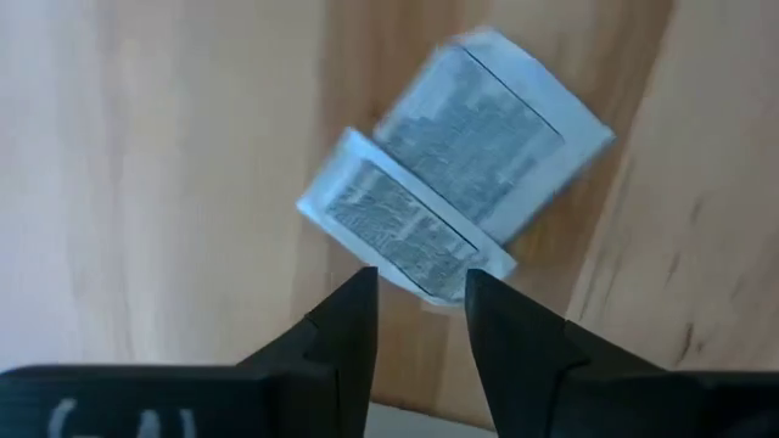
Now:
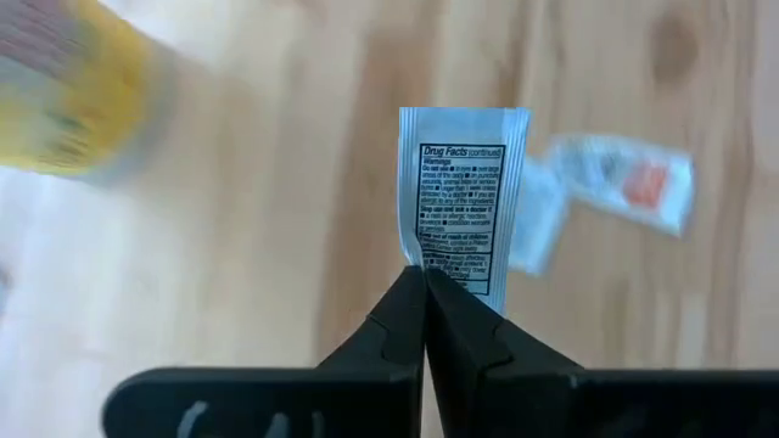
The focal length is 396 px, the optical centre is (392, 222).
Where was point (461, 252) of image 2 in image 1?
moved
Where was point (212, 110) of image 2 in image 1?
out of view
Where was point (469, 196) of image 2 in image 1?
moved
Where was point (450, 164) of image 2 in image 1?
moved
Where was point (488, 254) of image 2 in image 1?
moved
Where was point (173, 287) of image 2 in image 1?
[44, 28]
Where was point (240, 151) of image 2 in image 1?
out of view
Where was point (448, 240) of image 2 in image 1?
moved
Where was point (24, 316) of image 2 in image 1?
out of view
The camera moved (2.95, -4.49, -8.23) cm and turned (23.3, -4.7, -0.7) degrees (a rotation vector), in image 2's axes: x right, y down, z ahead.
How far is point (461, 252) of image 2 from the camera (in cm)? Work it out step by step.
In image 1: it moved, so can't triangulate
Estimated depth ≈ 10.7 cm
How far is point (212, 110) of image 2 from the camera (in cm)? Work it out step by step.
In image 1: out of view, so can't triangulate
Estimated depth ≈ 23.5 cm
